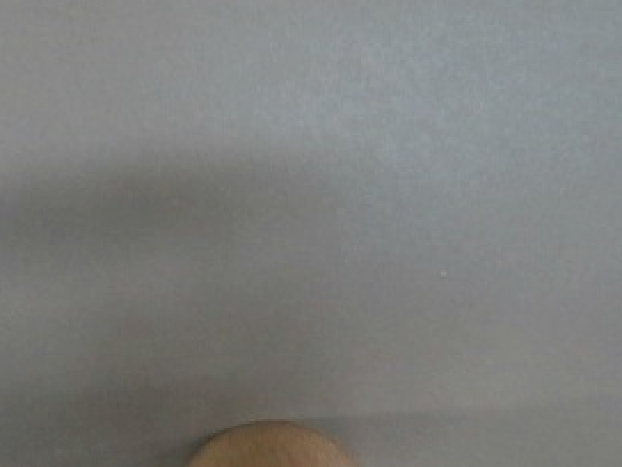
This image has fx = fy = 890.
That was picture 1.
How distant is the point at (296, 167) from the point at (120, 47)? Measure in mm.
~82 millimetres
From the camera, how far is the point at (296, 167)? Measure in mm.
~344 millimetres
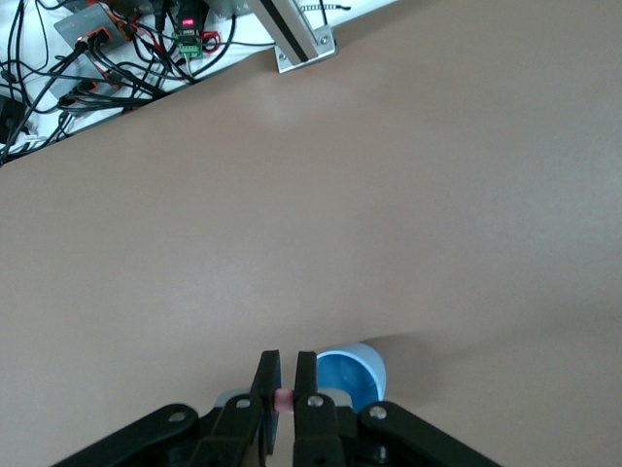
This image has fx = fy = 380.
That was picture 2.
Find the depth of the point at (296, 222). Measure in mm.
~491 millimetres
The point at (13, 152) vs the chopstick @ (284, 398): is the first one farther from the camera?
Yes
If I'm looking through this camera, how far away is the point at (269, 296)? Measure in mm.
~493 millimetres
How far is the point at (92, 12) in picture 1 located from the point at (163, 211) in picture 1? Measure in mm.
~80 millimetres
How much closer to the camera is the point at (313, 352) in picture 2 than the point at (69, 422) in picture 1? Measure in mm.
195 millimetres
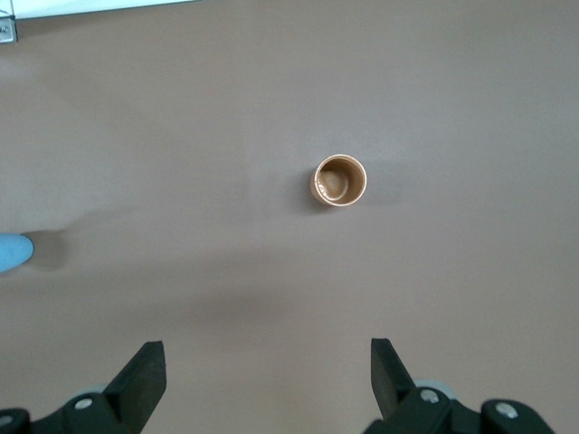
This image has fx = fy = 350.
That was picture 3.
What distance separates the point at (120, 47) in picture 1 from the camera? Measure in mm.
~337 millimetres
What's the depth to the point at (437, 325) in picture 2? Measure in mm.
~425 millimetres
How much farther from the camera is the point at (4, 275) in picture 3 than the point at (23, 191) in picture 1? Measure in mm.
349 millimetres
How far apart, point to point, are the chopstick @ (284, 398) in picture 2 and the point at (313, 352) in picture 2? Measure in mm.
~23 millimetres
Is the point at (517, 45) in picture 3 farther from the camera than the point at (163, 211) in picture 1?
Yes
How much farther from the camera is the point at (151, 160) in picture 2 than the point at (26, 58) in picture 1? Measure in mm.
234 millimetres
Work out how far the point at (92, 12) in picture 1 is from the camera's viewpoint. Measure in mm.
~335 millimetres
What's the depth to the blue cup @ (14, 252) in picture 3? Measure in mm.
~617 millimetres
